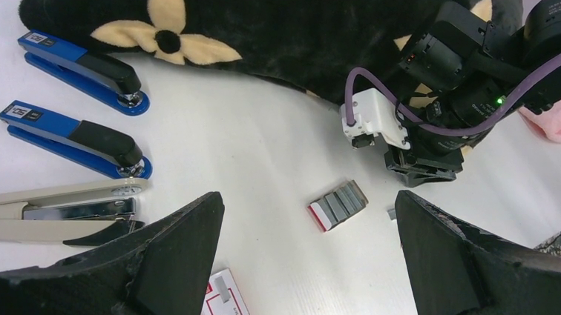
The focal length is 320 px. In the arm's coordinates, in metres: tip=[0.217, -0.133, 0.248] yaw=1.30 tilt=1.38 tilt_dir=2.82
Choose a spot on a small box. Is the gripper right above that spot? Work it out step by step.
Small box: pixel (225, 313)
Going straight down, the gripper lands at: (254, 272)
Offset right in the image ≈ -0.026 m
Offset up in the image ≈ -0.044 m
Image right, in the arm's axes = (cos(yaw), sin(yaw)) = (cos(1.30), sin(1.30)) = (0.267, 0.964)
Image up, in the arm's axes = (-sin(yaw), cos(yaw)) = (-0.964, 0.267)
Move = offset right × image right + offset up × image up = -0.026 × (0.267, 0.964) + (-0.044) × (-0.964, 0.267) = (0.035, -0.037) m
Target = tip + move = (0.217, -0.133) + (0.035, -0.037) = (0.252, -0.170) m
Distance to move = √(0.035² + (-0.037)²) = 0.051 m
Lined up (within 0.02 m)? 0.051 ≥ 0.02, so no
